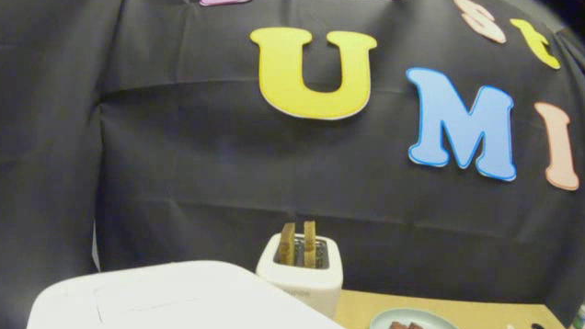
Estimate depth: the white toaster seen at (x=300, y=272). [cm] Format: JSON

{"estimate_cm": 40.6}

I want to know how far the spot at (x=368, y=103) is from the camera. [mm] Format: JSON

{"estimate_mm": 739}

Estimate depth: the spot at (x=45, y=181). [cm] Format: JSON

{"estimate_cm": 61.2}

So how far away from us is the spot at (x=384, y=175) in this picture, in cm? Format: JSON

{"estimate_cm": 72.5}

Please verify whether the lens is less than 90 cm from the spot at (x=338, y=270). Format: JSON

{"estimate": true}

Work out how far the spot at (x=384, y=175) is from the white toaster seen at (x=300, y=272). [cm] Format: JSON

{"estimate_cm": 41.6}

